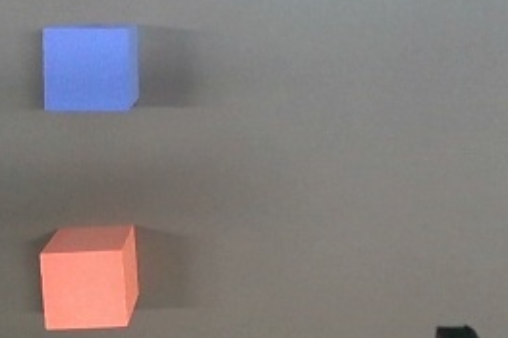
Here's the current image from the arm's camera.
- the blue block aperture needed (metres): 0.065
